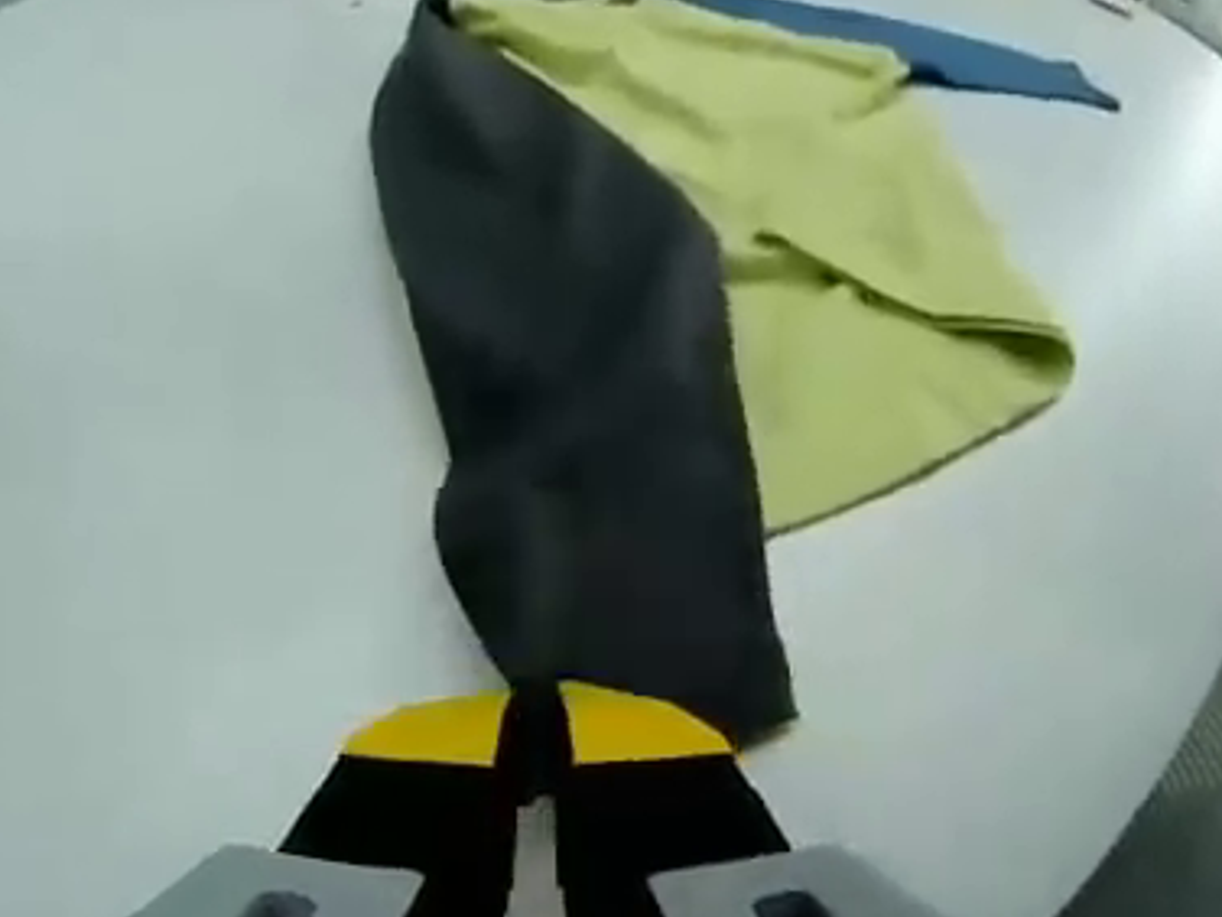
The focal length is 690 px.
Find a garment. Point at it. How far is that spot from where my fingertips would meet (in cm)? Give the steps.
Where the fingertips would meet: at (532, 649), depth ~ 12.4 cm
Garment: at (599, 505), depth ~ 16.5 cm
Forward = object depth - fingertip depth = 16.5 - 12.4 = 4.1 cm
Right of the fingertips ~ 1.6 cm
Down from the fingertips ~ -2.1 cm
Total distance = sqrt(forward**2 + right**2 + down**2) = sqrt(4.1**2 + 1.6**2 + (-2.1)**2) = 4.9 cm
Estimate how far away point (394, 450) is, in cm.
19.0
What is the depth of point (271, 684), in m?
0.146
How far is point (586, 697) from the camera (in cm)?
9.7
